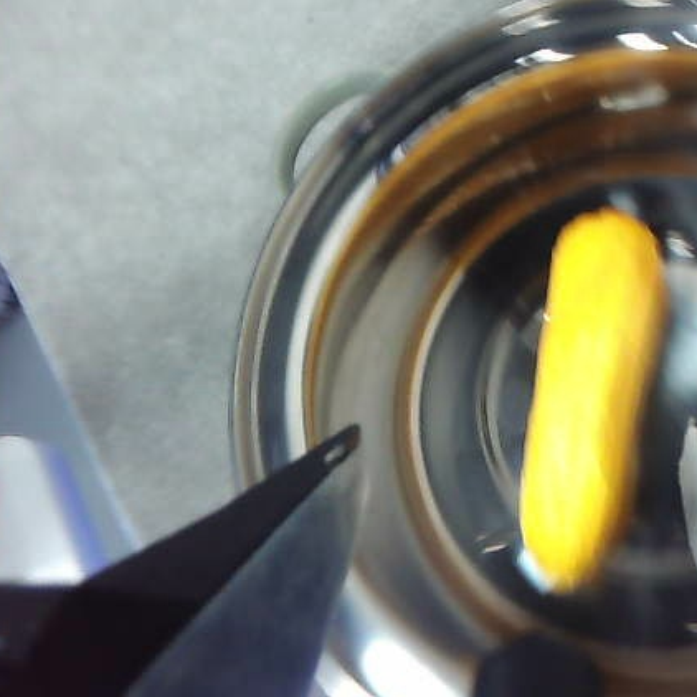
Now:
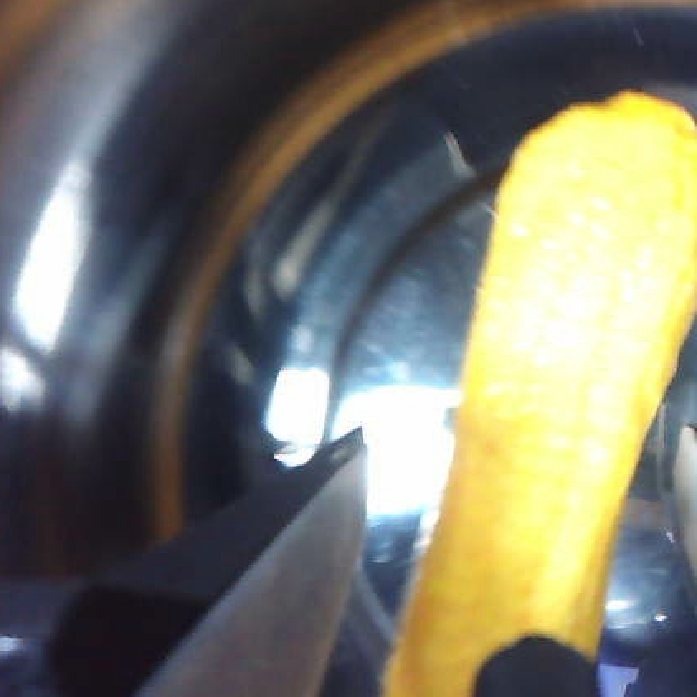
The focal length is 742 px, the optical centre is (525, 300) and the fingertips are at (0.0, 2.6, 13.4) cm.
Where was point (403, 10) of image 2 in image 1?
[502, 206]
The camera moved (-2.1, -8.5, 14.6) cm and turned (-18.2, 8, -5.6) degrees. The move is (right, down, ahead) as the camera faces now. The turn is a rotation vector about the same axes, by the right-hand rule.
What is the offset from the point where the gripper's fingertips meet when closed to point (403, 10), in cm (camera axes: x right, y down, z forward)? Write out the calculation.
In image 1: (502, 206)
Lens distortion: small
Without the rotation = (502, 206) rotated by (18.2, -8, 5.6) degrees = (412, -64)
Parallax in y = -64 - 10 = -74 px
Pixels from centre = -64 - 300 = -364 px
Depth = (focal length * move down - pixels from centre * move ahead) / parallax = (742 * (-8.5) - (-364) * 14.6) / (-74) = (-6307 - (-5314.4)) / (-74) = -992.6 / (-74) = 13.4 cm
Right of the camera = (x - centre x) * depth / focal length = (403 - 525) * 13.4 / 742 = -2.2 cm
Down from the camera = (y - centre y) * depth / focal length = (10 - 300) * 13.4 / 742 = -5.2 cm
From the fingertips = (right, down, depth) - fingertips = (-2.2, -5.2, 13.4) - (0.0, 2.6, 13.4) = (-2.2, -7.8, 0.0) cm
Between the fingers? no
